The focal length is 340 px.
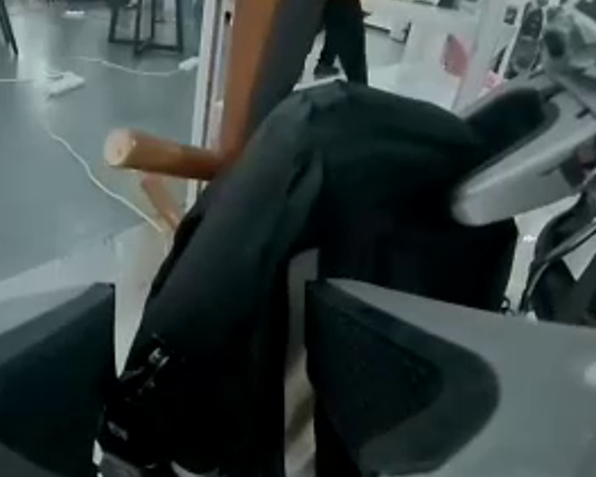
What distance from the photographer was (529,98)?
20.8 cm

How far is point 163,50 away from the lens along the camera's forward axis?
2.250 m

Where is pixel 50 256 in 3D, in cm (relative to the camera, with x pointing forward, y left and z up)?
(80.8, 66.1, -9.2)

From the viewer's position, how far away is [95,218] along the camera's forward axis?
3.110 ft

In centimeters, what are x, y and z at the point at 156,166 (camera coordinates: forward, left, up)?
(13.1, 5.8, 2.8)

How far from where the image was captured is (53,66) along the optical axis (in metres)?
1.630

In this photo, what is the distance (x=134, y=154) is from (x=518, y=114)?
0.787 feet

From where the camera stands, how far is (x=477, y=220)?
20.1 cm

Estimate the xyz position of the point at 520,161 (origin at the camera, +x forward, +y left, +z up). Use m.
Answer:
(0.174, -0.120, 0.033)

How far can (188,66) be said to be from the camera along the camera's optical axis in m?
2.114

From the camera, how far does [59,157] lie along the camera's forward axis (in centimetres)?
108.0

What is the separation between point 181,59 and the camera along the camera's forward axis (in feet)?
7.194

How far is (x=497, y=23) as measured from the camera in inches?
16.09
